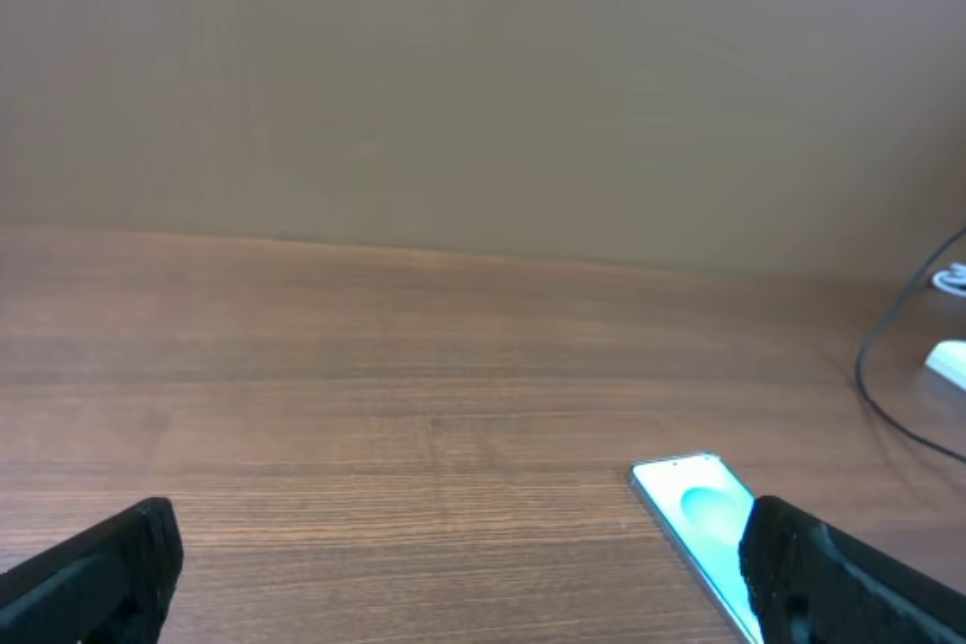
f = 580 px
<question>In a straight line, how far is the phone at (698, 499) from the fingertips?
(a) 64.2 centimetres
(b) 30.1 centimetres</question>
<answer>(b)</answer>
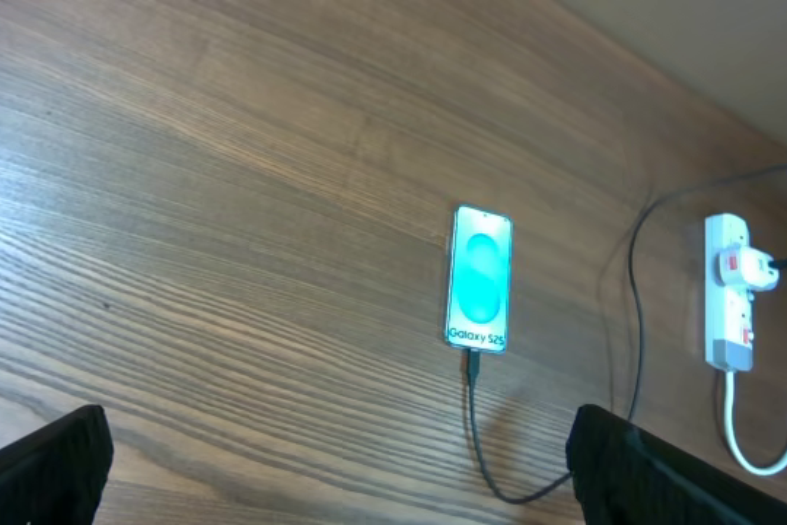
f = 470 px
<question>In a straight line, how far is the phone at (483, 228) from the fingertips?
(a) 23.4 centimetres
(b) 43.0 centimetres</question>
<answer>(b)</answer>
